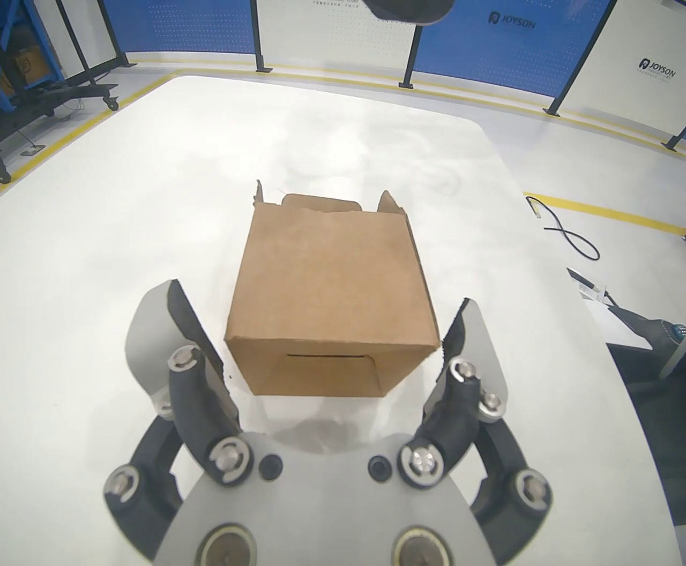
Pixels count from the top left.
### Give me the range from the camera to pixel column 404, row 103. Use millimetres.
2158

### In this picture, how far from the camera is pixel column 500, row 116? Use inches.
84.8

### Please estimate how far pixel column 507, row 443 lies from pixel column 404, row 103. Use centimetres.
272.4

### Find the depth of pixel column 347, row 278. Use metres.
0.106

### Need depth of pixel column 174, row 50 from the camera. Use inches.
93.9

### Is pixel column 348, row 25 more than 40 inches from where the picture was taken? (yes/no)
yes

